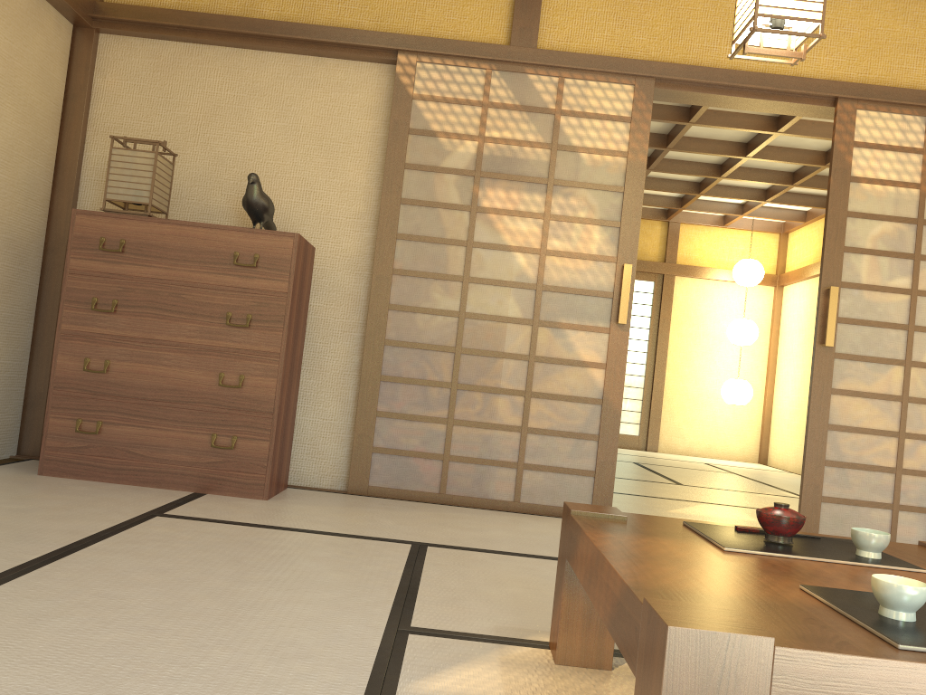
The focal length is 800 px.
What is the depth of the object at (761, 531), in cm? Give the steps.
Endpoints: (734, 529), (819, 536)
True size ≈ 19.7 cm
Size in pixels = √((819 − 734)² + (536 − 529)²) = 85 px
Distance = focal length × true size ÷ size in pixels = 800 × 19.7 ÷ 85 = 185.4 cm
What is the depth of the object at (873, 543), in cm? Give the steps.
Endpoints: (851, 536), (890, 536)
True size ≈ 8.2 cm
Size in pixels = 890 − 851 = 39 px
Distance = focal length × true size ÷ size in pixels = 800 × 8.2 ÷ 39 = 168.2 cm
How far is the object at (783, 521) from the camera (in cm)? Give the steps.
Endpoints: (757, 519), (805, 519)
True size ≈ 10.3 cm
Size in pixels = 805 − 757 = 48 px
Distance = focal length × true size ÷ size in pixels = 800 × 10.3 ÷ 48 = 171.7 cm
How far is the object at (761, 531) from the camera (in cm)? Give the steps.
Endpoints: (734, 528), (820, 536)
True size ≈ 19.6 cm
Size in pixels = √((820 − 734)² + (536 − 528)²) = 86 px
Distance = focal length × true size ÷ size in pixels = 800 × 19.6 ÷ 86 = 182.3 cm
